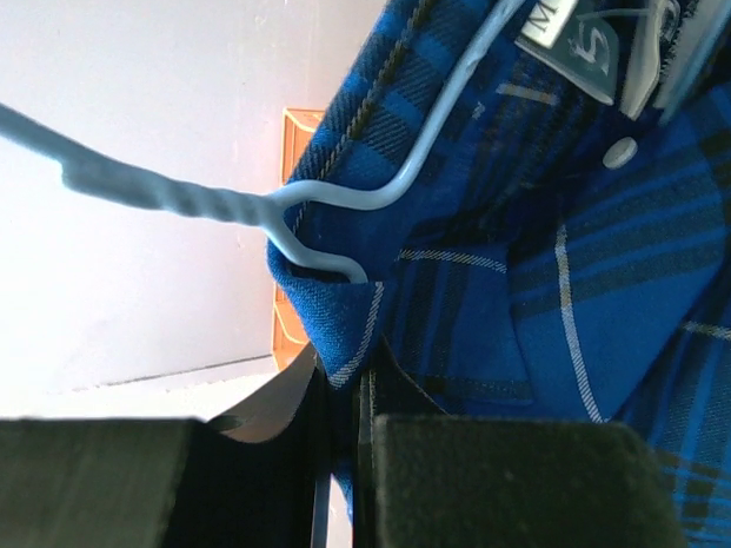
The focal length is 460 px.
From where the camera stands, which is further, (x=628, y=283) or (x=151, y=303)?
(x=151, y=303)

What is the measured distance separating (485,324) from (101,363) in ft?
1.929

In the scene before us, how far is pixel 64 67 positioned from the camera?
1.452ft

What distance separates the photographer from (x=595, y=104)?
0.512ft

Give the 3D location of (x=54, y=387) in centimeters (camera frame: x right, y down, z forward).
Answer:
(-39.5, 14.4, 58.4)

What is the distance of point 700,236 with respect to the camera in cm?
15.8

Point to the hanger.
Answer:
[214, 202]

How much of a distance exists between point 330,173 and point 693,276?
0.134m

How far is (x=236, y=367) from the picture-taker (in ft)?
2.191

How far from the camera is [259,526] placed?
1.83 inches

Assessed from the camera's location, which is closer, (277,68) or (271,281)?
(277,68)

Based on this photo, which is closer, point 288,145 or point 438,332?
point 438,332

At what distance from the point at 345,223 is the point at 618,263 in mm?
108

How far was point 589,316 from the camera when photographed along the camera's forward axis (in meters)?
0.163

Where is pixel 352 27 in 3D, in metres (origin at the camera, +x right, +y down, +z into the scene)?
(-0.014, -0.276, 0.518)

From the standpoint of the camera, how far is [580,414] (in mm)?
163

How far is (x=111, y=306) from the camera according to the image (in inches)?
22.35

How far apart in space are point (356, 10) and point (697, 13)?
42.9 centimetres
